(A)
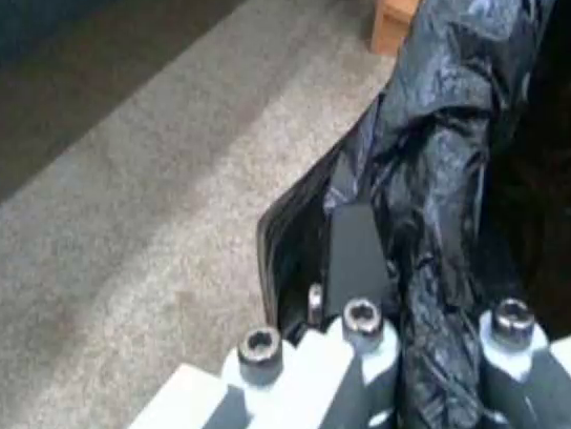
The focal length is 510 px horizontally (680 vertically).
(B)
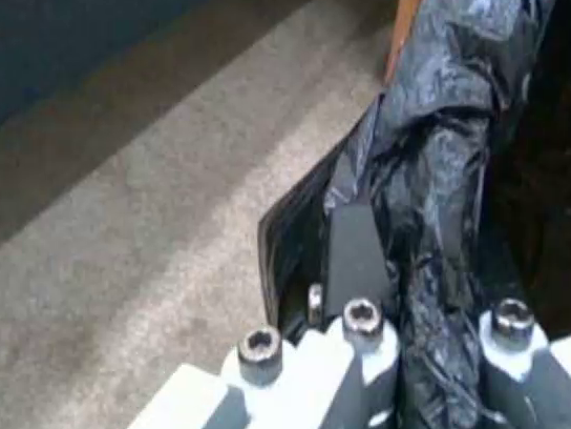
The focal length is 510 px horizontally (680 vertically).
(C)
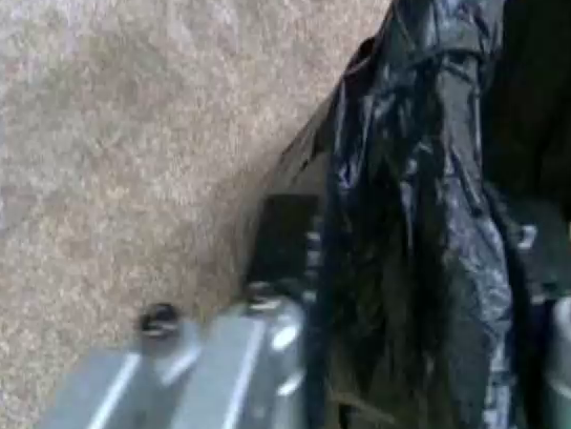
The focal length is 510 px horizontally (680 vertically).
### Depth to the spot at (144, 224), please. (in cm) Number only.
33.2

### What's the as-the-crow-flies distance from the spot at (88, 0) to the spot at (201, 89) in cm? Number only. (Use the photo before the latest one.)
36.2

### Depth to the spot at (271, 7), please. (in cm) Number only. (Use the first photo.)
85.8

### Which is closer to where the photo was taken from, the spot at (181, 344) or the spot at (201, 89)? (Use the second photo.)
spot at (181, 344)

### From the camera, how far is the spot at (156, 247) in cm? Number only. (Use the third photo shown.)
33.3

